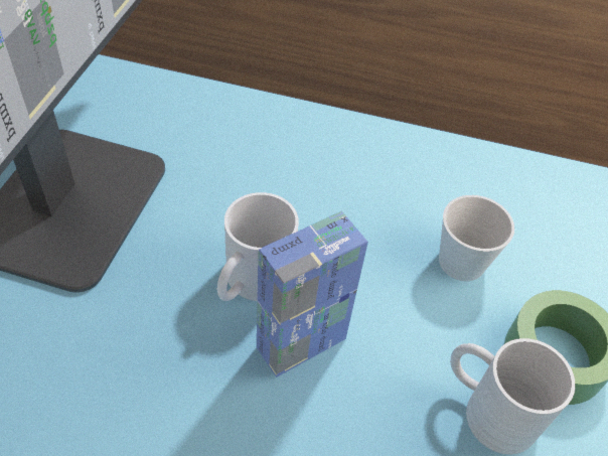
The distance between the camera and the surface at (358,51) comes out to 114.2 cm.
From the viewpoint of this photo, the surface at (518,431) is 63.1 cm away.
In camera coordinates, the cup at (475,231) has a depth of 81.4 cm.
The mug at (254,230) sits 78.4 cm from the camera.
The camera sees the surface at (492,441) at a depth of 66.5 cm.
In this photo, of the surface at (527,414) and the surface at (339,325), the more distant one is the surface at (339,325).
